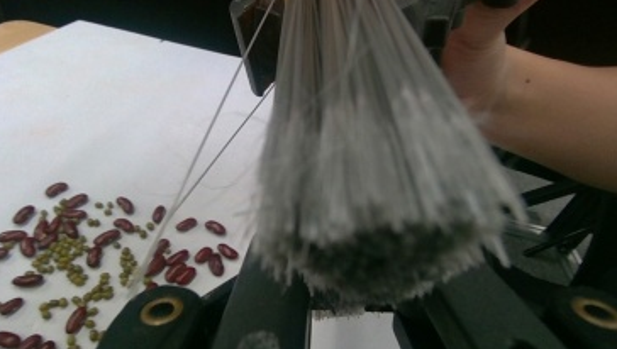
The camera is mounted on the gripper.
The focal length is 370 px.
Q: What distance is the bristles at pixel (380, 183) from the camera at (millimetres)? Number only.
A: 50
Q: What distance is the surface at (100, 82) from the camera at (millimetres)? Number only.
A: 396
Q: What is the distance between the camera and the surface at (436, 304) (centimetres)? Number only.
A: 6.3
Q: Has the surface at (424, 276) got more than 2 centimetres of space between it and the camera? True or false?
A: True.
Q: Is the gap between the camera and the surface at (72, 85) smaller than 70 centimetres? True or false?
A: True.
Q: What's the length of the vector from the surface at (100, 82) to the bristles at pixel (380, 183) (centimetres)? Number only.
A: 43.2
